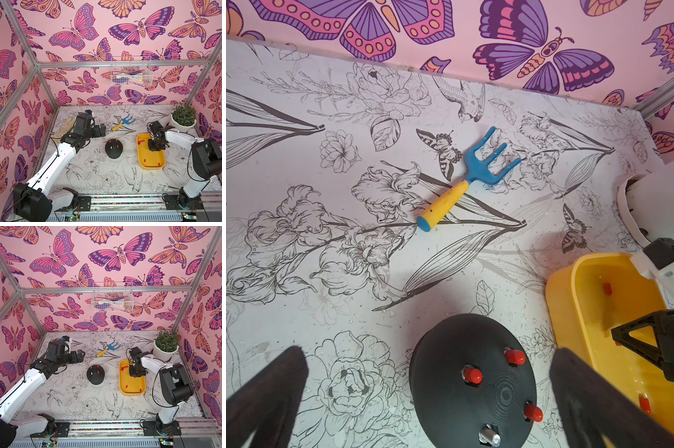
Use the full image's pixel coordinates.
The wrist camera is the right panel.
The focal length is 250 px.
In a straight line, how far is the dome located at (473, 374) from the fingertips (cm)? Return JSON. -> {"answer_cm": 12.3}
